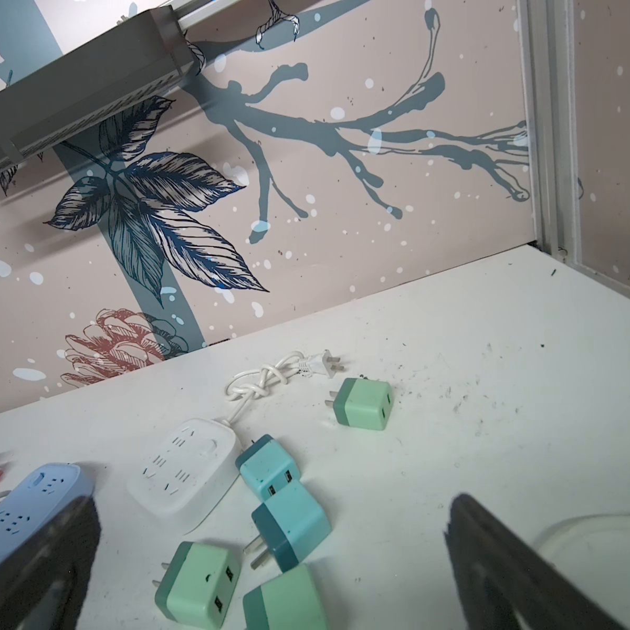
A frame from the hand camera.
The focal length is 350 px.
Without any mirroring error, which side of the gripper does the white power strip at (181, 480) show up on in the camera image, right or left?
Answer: Left.
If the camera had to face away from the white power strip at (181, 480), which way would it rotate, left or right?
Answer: Right.
